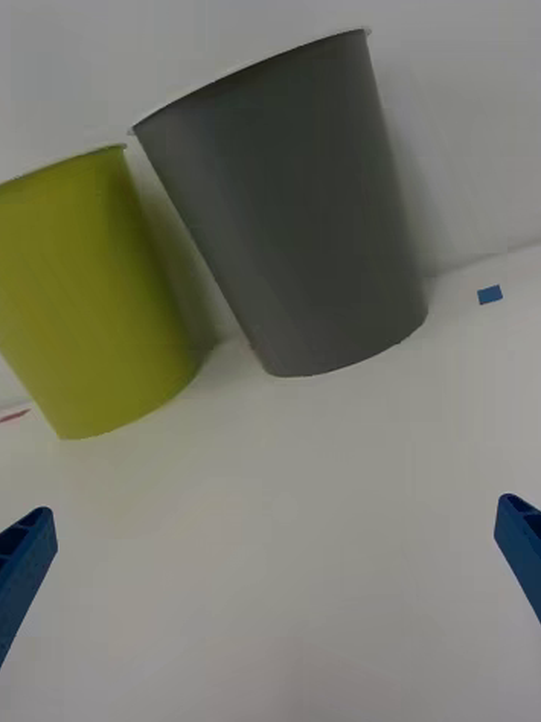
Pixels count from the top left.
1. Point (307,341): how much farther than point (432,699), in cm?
27.6
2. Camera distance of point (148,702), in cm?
24.0
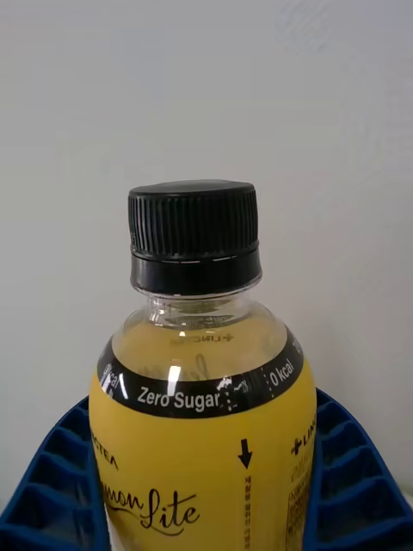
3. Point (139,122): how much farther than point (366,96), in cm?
5.4
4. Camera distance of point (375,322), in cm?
27.2
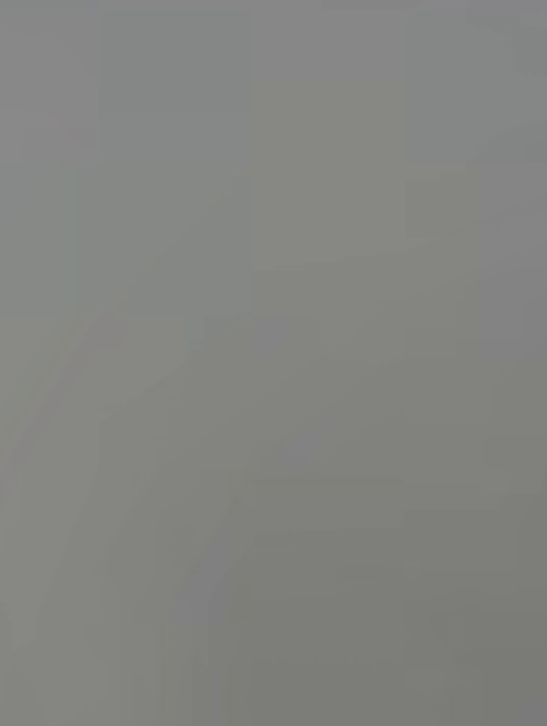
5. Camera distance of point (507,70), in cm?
23.2
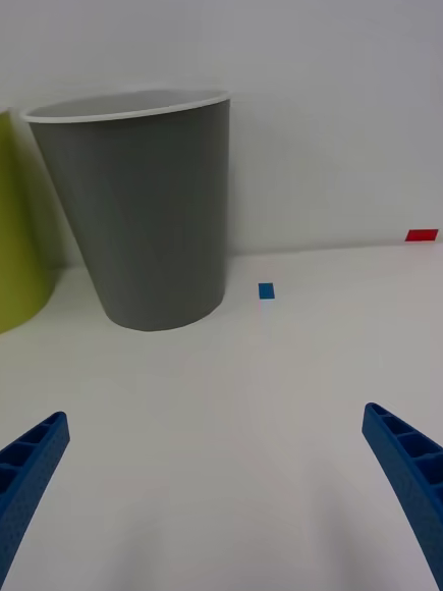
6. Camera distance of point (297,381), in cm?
37.4
